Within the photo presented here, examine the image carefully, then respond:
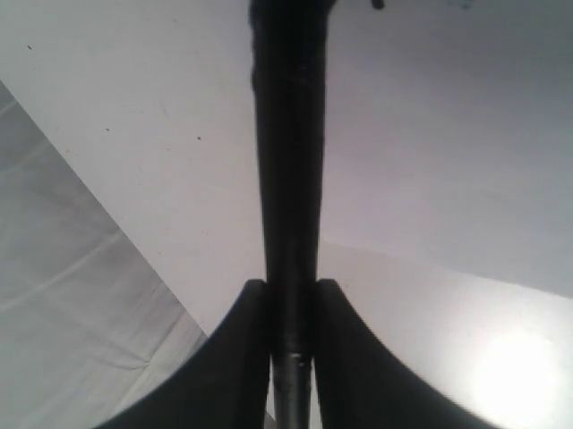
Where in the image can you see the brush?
(288, 161)

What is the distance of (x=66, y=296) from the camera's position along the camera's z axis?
41.1 centimetres

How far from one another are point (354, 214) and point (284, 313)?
0.05 m

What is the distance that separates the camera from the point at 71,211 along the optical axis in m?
0.39

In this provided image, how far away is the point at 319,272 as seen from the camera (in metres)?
0.20

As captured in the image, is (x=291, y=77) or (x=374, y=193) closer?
(x=291, y=77)

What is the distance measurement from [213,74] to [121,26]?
0.04 meters

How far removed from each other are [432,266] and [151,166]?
14.5cm

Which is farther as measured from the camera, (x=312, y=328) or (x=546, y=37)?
(x=312, y=328)

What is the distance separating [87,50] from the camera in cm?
17.7

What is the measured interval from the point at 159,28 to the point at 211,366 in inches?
4.23

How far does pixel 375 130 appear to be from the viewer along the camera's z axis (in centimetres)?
11.8

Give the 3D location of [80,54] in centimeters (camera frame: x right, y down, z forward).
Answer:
(-8.4, -5.7, 18.2)

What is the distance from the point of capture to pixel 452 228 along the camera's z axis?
129 millimetres

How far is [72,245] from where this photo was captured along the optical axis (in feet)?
1.32

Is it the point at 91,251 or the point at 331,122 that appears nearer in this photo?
the point at 331,122

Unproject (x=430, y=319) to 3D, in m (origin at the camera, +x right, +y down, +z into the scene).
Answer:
(0.058, 0.050, 0.177)

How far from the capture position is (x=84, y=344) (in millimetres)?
443
